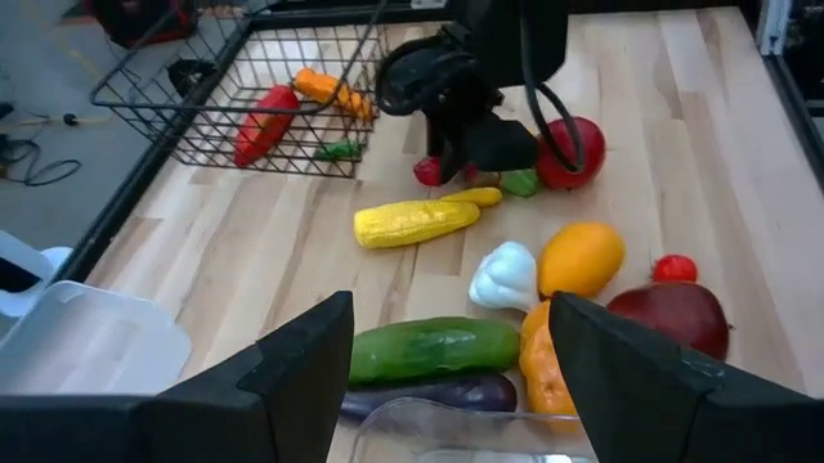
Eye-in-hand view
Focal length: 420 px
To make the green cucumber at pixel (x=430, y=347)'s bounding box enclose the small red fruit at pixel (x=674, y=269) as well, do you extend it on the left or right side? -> right
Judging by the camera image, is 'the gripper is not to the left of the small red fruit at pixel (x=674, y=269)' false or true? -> false
